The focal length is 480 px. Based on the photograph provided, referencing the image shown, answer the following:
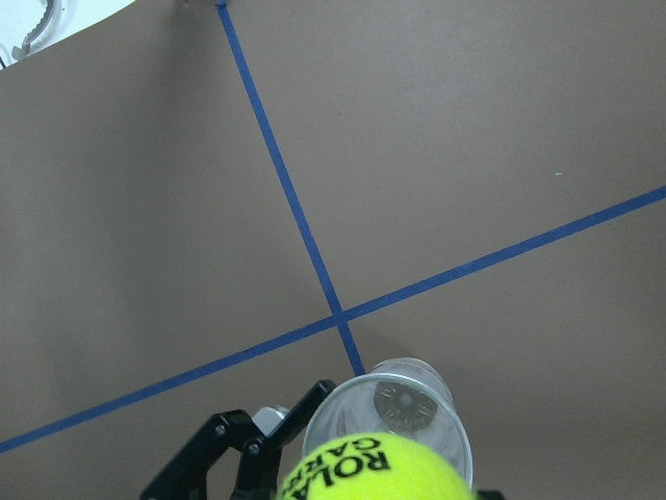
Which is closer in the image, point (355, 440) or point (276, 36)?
point (355, 440)

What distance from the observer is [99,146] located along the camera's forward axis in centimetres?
51.3

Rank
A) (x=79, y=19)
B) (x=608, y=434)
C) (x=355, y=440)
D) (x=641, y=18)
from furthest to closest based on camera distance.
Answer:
(x=79, y=19)
(x=641, y=18)
(x=608, y=434)
(x=355, y=440)

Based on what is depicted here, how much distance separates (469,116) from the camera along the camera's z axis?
454 mm

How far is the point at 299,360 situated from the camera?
1.471ft

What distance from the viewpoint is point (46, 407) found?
0.48 metres

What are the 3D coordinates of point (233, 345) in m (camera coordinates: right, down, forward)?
(-0.095, 0.093, 0.460)

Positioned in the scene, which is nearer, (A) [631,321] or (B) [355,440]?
(B) [355,440]

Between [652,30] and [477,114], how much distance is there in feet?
0.57

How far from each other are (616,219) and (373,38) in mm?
285

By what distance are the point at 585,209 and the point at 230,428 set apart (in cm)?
35.9

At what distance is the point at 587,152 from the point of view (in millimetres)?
432

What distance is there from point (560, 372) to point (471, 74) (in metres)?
0.28

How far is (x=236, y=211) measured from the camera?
478mm

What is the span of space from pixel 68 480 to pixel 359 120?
0.45 metres

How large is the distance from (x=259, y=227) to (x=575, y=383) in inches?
12.47

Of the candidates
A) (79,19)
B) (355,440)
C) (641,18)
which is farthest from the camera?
(79,19)

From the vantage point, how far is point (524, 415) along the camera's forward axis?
41.1 cm

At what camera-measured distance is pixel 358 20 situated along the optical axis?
48.5 centimetres

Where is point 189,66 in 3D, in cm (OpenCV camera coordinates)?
(-15.2, -19.3, 50.8)

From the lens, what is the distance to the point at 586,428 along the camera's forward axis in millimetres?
402

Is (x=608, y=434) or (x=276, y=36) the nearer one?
(x=608, y=434)

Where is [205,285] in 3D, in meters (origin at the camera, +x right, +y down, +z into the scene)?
(-0.126, 0.037, 0.473)
